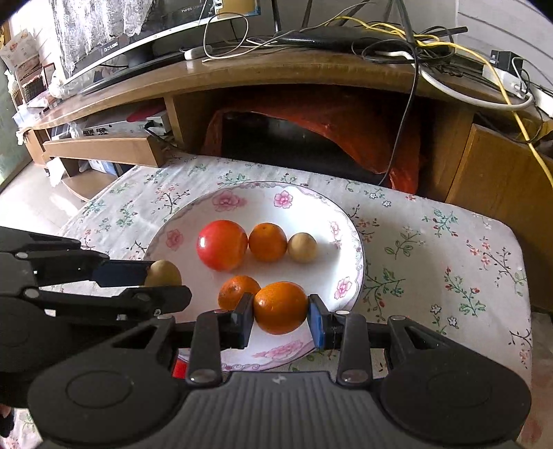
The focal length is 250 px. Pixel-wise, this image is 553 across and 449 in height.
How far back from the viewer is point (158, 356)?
0.206 ft

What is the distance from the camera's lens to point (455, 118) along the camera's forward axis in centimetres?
25.4

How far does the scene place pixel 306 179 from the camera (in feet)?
1.001

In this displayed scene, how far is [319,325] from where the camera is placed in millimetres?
104

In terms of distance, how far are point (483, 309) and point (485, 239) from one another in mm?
85

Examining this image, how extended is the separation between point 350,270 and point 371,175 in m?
0.205

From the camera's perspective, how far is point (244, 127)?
39.1cm

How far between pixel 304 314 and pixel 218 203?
16.1 cm

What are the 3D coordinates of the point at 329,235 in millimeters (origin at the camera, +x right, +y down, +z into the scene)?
(44, -4, 220)

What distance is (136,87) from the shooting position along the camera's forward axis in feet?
0.952

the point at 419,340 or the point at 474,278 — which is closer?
the point at 419,340

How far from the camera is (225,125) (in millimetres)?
386

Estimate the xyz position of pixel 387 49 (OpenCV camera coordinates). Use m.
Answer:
(0.147, -0.256, 0.253)

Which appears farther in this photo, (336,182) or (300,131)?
(300,131)

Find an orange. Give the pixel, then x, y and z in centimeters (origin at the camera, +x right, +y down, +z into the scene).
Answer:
[281,307], at (0.1, 3.5, 12.9)

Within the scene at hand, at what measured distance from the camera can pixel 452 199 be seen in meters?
0.246

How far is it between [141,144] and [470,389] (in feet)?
1.445

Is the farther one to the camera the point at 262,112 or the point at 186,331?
the point at 262,112
